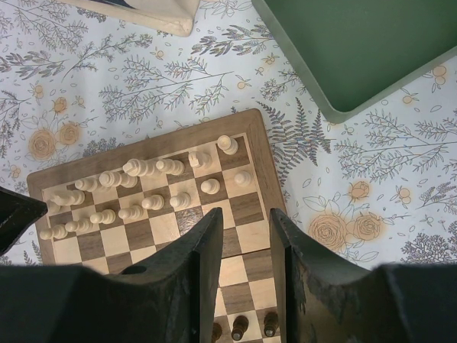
Q1. Distance from the end of the fingers to the board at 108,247, please. [centimeters] Leave out the unit.
A1. 24.7

Q2. How far do I shift left or right to line up with the pale pawn at 226,143? [centimeters]
A2. 1.8 to the left

Q3. In the approach direction, what's the distance between the fingertips and the pale pawn at 226,143? [centimeters] Leave out the unit.
A3. 12.6

Q4. How far away is the dark brown pawn at 240,325 from the hand's fingertips? [centimeters] Leave out the unit.
A4. 19.4

